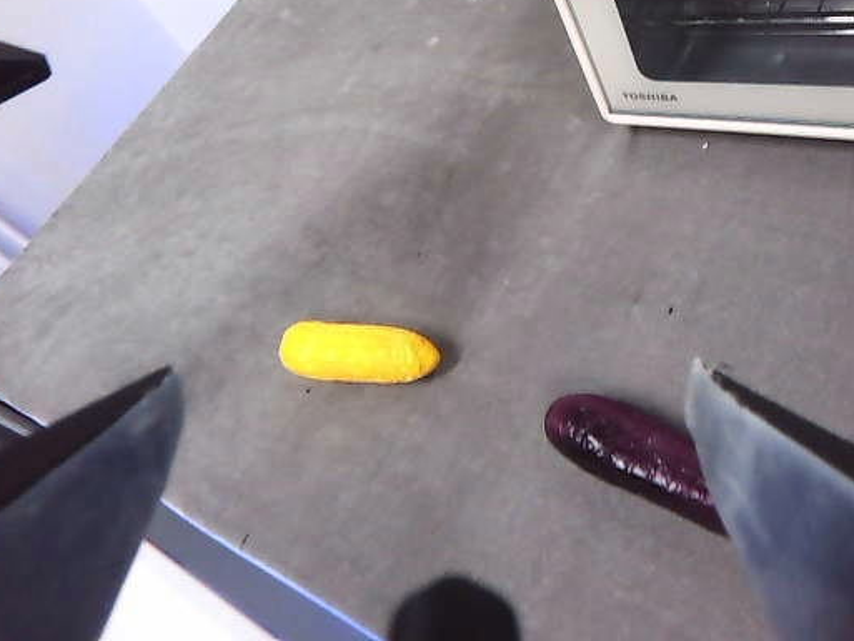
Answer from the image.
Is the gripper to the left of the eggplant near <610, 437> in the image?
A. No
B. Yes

B

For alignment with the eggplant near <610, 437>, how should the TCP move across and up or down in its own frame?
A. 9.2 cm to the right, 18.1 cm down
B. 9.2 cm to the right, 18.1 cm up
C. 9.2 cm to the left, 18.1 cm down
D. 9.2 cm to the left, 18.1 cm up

A

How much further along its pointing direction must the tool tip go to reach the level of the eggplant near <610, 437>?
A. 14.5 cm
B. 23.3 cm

B

